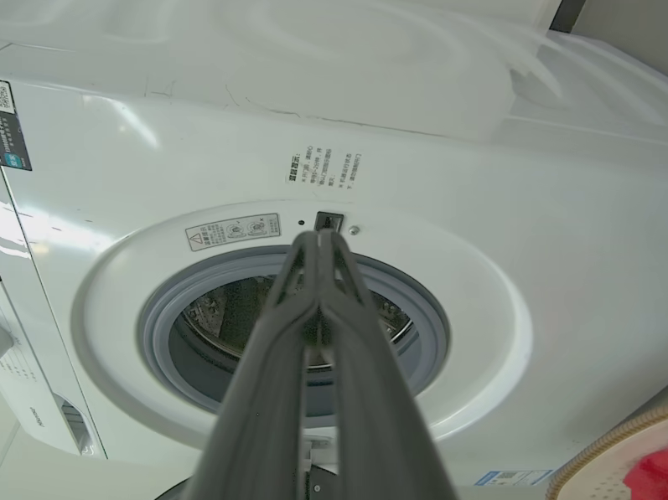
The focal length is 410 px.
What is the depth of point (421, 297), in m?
0.400
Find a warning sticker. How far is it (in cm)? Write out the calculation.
Position in the image: (251, 227)
Edges: (187, 239), (279, 223)
Size in the image = √((279 − 187)² + (239 − 223)²) = 93 px
Real size ≈ 8.1 cm
Distance = focal length × real size ÷ size in the image = 410 × 8.1 ÷ 93 = 35.7 cm
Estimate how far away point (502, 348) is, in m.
0.454
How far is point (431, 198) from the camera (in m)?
0.303
